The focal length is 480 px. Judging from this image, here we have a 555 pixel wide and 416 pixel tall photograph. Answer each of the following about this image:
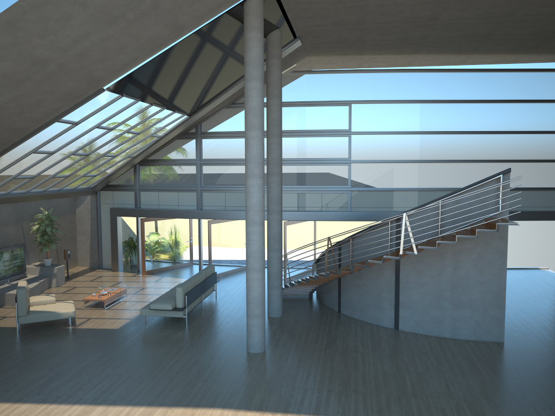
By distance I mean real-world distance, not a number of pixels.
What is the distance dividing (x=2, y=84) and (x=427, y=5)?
838 cm

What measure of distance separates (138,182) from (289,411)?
11572 mm

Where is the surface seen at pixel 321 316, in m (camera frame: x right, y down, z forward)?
(1.09, 2.68, 11.90)

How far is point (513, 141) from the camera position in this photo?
15.2 m

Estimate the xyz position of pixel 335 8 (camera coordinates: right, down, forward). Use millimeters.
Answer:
(1261, -4352, 10502)

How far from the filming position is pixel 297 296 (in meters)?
13.7

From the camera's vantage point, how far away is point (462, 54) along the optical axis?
48.6ft

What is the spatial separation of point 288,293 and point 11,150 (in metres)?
7.93

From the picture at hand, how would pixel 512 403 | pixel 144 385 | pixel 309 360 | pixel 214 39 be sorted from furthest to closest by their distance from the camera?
pixel 214 39
pixel 309 360
pixel 144 385
pixel 512 403

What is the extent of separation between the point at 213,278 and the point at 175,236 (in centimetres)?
472

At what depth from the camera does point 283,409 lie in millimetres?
7285

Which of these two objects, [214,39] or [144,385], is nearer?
[144,385]

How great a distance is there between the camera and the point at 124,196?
673 inches

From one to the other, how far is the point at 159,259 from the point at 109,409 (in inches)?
390

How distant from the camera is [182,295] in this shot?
1114 centimetres

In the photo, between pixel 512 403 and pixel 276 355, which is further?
pixel 276 355

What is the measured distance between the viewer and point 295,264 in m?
15.9

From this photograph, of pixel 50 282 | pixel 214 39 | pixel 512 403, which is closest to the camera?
pixel 512 403

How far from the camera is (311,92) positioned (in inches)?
599

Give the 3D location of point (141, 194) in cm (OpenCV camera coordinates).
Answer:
(-476, -48, 1683)

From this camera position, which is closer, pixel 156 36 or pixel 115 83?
pixel 156 36

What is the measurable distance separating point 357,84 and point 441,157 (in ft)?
11.6

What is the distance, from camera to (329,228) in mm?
29394
